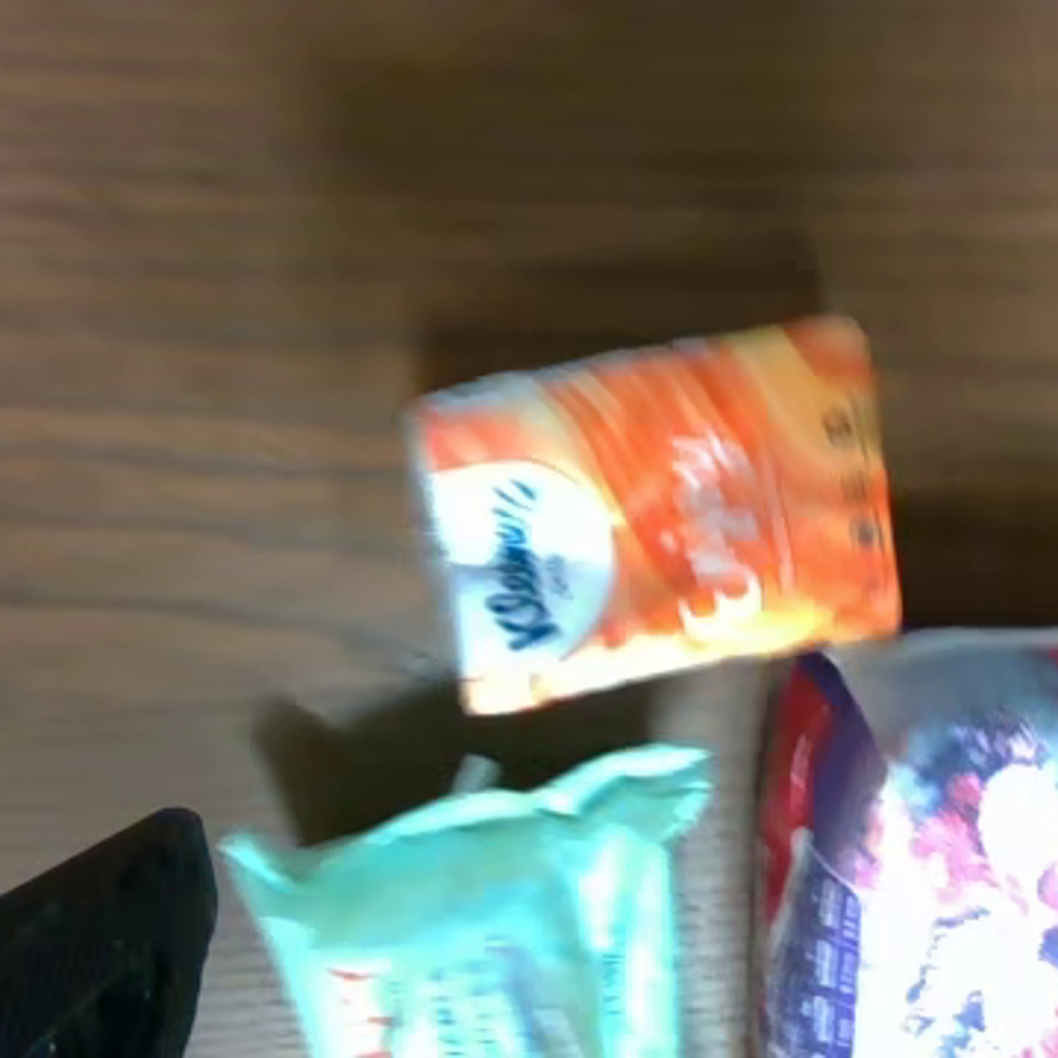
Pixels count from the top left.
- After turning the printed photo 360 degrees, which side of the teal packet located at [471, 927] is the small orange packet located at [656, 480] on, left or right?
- right
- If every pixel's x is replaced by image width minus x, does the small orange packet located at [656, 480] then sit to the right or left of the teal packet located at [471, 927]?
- left
